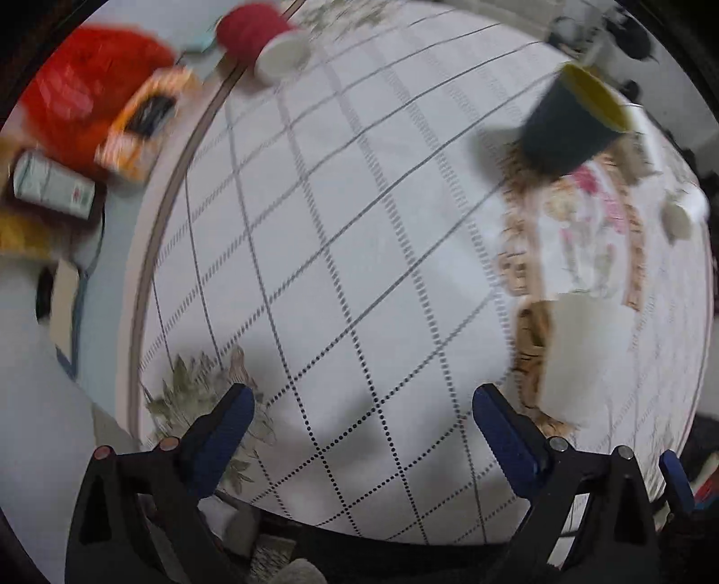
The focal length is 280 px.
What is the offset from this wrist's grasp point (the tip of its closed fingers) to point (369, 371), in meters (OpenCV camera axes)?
(0.006, 0.016, 0.077)

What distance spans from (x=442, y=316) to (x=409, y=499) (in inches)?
6.59

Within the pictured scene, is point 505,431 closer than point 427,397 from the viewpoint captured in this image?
Yes

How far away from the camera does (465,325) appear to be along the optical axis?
0.207m

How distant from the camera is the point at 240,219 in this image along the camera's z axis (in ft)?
0.710

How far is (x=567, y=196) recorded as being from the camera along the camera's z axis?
0.677 ft

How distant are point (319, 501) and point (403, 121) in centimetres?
36.0

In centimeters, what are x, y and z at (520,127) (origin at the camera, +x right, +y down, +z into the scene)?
(16.7, -18.7, 21.0)

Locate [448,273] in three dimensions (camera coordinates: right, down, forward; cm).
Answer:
(6.8, -2.5, 20.9)

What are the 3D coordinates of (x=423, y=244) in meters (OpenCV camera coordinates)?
(0.048, -0.048, 0.210)

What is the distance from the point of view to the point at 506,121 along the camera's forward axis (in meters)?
0.211

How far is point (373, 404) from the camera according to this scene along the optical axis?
206mm

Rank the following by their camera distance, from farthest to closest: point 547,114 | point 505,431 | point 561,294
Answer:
point 561,294, point 547,114, point 505,431

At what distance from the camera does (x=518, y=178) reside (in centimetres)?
20.9

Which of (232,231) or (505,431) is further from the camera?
(232,231)

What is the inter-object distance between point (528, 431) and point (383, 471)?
0.558 feet

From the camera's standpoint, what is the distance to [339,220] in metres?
0.213

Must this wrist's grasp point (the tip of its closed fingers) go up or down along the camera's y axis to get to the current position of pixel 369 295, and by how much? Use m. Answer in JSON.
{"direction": "up", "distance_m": 0.042}

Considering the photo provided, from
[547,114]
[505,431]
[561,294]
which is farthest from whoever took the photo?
[561,294]

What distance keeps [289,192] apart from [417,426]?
22.1cm

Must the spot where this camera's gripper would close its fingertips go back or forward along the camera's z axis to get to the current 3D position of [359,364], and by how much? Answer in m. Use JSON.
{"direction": "forward", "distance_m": 0.078}

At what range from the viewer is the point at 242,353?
0.694 ft

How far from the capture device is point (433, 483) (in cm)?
20.1

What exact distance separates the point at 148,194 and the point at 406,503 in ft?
1.356

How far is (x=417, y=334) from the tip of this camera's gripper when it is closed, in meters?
0.089

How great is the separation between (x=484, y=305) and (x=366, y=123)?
0.194m
